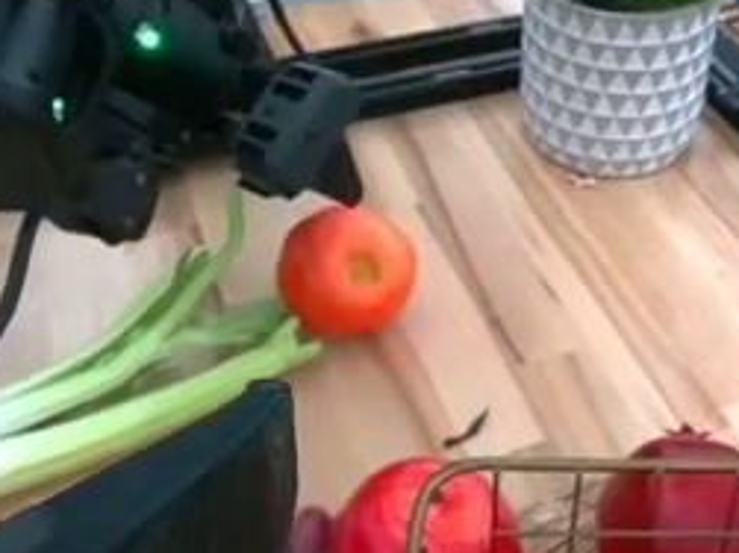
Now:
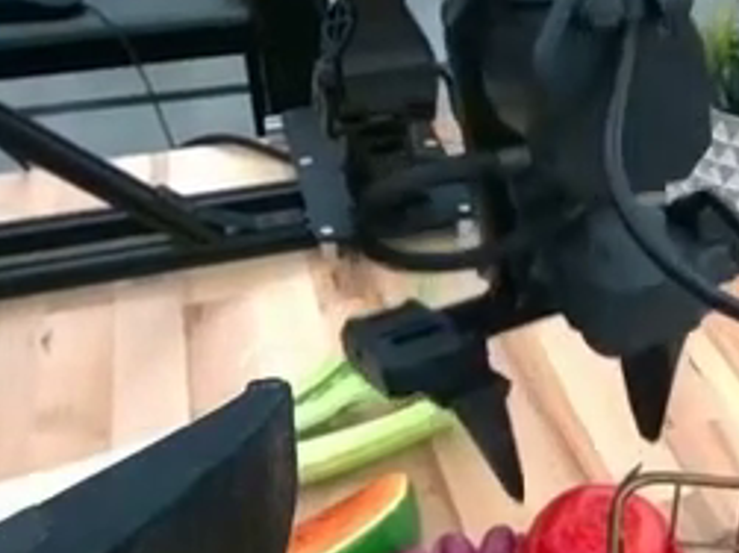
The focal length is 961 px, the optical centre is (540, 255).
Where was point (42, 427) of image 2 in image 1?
out of view
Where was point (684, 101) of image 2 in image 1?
moved
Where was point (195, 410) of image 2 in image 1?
out of view
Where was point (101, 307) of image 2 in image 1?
out of view
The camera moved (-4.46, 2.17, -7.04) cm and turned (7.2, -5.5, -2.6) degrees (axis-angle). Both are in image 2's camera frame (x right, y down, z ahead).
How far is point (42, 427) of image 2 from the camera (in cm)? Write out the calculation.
Same point in image 1: out of view, so can't triangulate
Estimated depth ≈ 57.6 cm
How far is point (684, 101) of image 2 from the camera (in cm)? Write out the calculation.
Same point in image 1: it moved, so can't triangulate
Estimated depth ≈ 31.0 cm
